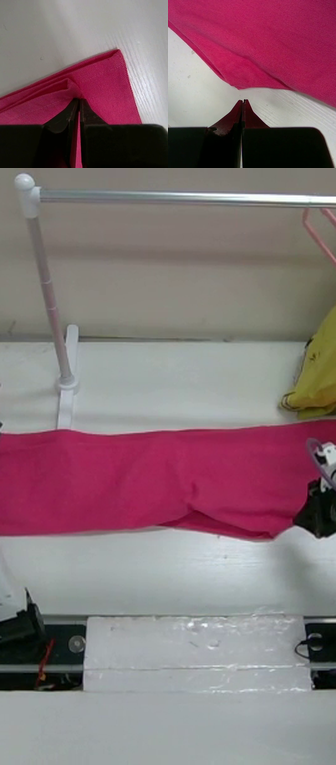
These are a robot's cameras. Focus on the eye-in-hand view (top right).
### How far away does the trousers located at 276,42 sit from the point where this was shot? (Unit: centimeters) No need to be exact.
19 centimeters.

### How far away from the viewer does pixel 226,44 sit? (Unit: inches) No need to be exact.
8 inches.

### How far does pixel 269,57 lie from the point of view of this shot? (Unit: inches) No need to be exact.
7 inches.

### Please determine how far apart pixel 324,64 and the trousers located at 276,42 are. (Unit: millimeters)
70 millimeters.

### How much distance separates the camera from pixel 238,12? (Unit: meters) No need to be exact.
0.21 meters.

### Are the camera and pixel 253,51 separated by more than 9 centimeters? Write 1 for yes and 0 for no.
1

